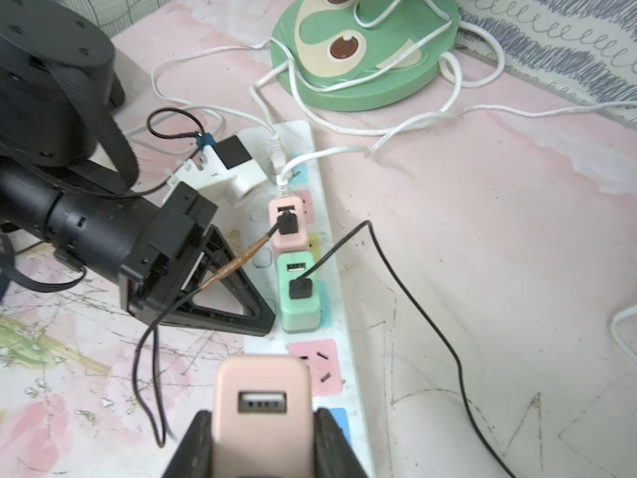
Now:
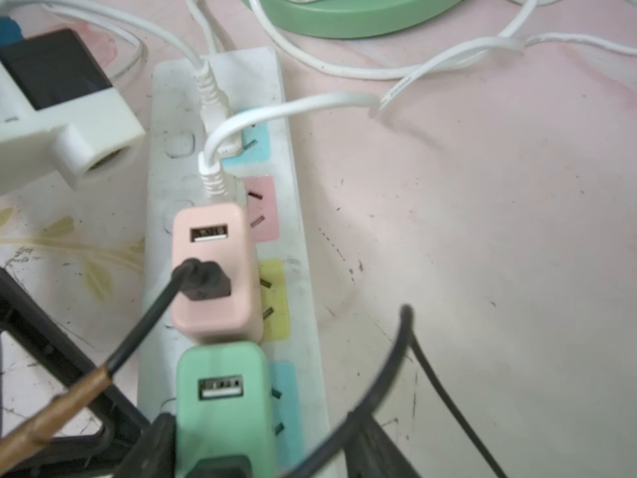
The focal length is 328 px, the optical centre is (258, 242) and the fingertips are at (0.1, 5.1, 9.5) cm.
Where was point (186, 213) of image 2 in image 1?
[274, 201]
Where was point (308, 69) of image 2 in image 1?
[328, 131]
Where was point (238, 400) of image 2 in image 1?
[303, 271]
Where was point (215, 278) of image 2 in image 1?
[293, 221]
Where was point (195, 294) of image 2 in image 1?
[283, 230]
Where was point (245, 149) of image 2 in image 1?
[294, 176]
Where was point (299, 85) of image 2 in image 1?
[323, 140]
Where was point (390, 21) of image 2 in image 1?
[378, 101]
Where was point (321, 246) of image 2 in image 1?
[338, 230]
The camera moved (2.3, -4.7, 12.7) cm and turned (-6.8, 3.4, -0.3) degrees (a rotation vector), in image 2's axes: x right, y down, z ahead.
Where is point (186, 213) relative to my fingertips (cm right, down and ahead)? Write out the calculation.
Same point in image 1: (274, 201)
Lens distortion: small
With the camera's turn undone = (274, 201) rotated by (6.8, -3.4, 0.3) degrees = (255, 161)
Shift in x = 255 - 186 = 69 px
Pixels from centre = 255 - 258 = -3 px
Depth = (focal length * move right - pixels from centre * move ahead) / shift = (328 * 2.3 - (-3) * 12.7) / 69 = (754.4 - (-38.1)) / 69 = 792.5 / 69 = 11.5 cm
Right of the camera = (x - centre x) * depth / focal length = (186 - 258) * 11.5 / 328 = -2.5 cm
Down from the camera = (y - centre y) * depth / focal length = (213 - 242) * 11.5 / 328 = -1.0 cm
From the fingertips = (right, down, depth) - fingertips = (-2.5, -1.0, 11.5) - (0.1, 5.1, 9.5) = (-2.6, -6.1, 2.0) cm
Between the fingers? no
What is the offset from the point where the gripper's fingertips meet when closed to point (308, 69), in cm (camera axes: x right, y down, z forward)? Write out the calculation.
Same point in image 1: (328, 131)
Lens distortion: small, but non-square pixels can throw off triangulation
Depth by eye: about 22.8 cm
Right of the camera: about 3.5 cm
Down from the camera: about -11.2 cm
From the fingertips = (right, down, depth) - fingertips = (3.5, -11.2, 22.8) - (0.1, 5.1, 9.5) = (3.4, -16.3, 13.3) cm
Between the fingers? no
